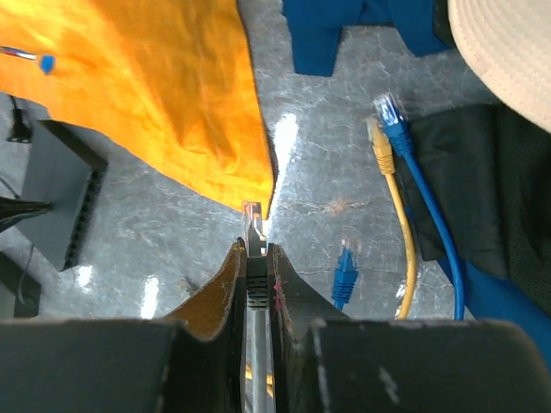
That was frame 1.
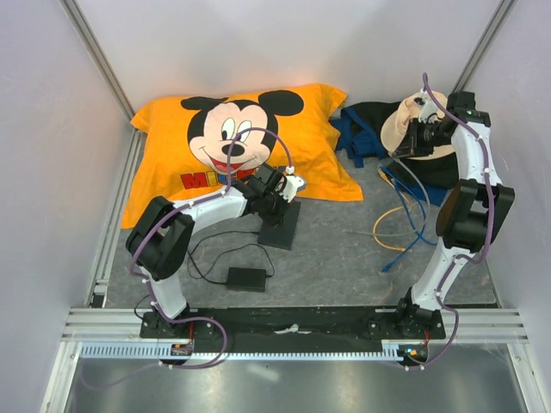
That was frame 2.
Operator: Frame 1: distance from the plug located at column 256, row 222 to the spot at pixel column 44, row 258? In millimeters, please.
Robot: 482
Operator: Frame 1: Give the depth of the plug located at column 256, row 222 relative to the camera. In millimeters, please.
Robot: 141
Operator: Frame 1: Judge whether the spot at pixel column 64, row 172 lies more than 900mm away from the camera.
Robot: Nope
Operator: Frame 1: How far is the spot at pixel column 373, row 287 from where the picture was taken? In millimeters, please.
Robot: 302
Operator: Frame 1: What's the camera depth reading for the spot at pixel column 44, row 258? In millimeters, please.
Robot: 501
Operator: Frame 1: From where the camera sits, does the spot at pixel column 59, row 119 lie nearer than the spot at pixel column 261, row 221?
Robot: Nope
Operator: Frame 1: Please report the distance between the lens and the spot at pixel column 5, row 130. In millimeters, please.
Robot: 482
